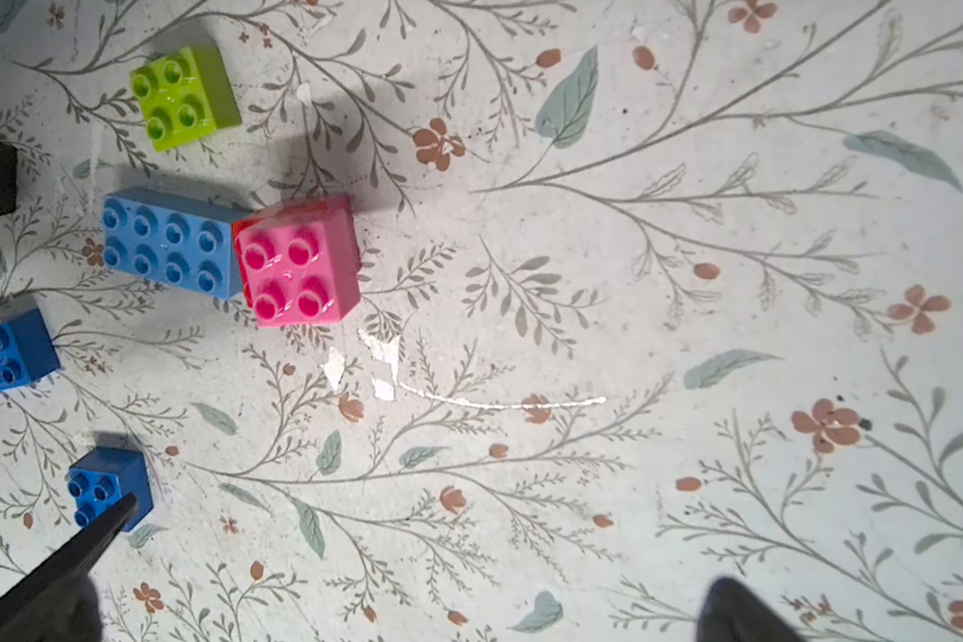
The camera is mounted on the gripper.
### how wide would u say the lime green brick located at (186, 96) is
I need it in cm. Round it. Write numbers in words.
four centimetres

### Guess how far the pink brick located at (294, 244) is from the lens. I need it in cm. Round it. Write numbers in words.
twenty-one centimetres

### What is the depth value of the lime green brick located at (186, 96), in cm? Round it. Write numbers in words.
twenty-five centimetres

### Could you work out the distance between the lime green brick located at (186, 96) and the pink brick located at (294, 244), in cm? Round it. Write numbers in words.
nine centimetres

